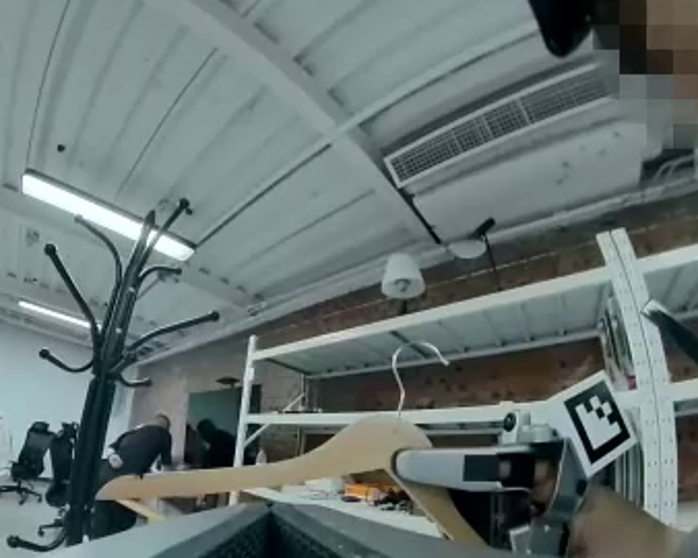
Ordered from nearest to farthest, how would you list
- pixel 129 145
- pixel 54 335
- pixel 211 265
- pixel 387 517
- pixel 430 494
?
pixel 430 494 < pixel 387 517 < pixel 129 145 < pixel 211 265 < pixel 54 335

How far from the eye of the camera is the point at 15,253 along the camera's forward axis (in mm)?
2258

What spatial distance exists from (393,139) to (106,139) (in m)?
1.733

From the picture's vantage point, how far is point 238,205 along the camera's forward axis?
2.142 m

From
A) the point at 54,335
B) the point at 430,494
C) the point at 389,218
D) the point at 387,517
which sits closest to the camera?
the point at 430,494

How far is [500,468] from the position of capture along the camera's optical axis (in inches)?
7.93

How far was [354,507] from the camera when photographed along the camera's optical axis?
1.143 meters

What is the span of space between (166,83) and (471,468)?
195.7 centimetres

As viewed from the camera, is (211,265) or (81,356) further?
(81,356)

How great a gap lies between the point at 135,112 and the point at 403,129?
1.504 m

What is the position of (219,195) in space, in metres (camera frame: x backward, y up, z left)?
(-2.109, 0.626, 0.877)

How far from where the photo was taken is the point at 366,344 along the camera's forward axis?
1726 mm

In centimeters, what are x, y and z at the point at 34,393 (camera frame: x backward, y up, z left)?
(-307.3, -158.0, 491.7)

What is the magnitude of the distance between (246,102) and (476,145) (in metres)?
1.161

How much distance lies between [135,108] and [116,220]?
690mm

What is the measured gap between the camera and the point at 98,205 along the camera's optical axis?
1524mm

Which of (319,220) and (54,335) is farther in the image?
(54,335)

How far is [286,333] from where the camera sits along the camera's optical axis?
289.3cm

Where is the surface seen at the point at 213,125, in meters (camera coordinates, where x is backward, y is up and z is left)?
(-1.655, 0.916, 0.714)

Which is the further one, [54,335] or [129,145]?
[54,335]

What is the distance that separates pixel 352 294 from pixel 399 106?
1.472 meters

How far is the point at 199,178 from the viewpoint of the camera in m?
1.965

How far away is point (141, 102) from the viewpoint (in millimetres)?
1440
